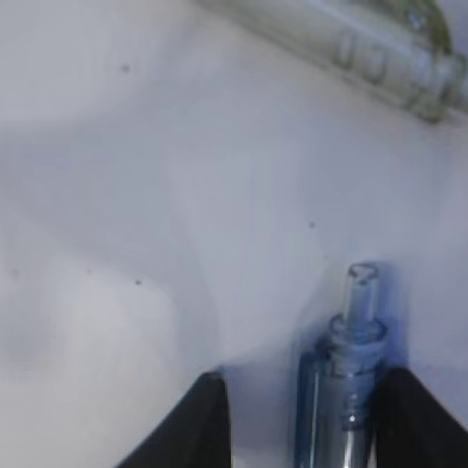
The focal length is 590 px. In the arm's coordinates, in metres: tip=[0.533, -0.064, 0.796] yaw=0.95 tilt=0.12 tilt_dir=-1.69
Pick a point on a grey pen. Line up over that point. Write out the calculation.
Grey pen: at (339, 374)
Where the gripper would land: (299, 387)
Gap right in the image ≈ 0.009 m
Gap up in the image ≈ 0.010 m
Image right, in the arm's axes = (cos(yaw), sin(yaw)) = (cos(0.95), sin(0.95)) = (0.582, 0.813)
Image up, in the arm's axes = (-sin(yaw), cos(yaw)) = (-0.813, 0.582)
Move = gap right × image right + gap up × image up = 0.009 × (0.582, 0.813) + 0.010 × (-0.813, 0.582) = (-0.003, 0.013) m
Goal = tip + move = (0.533, -0.064) + (-0.003, 0.013) = (0.530, -0.051) m
Length of the move = √((-0.003)² + 0.013²) = 0.013 m
Lined up already (within 0.02 m)? 0.013 < 0.02, so yes
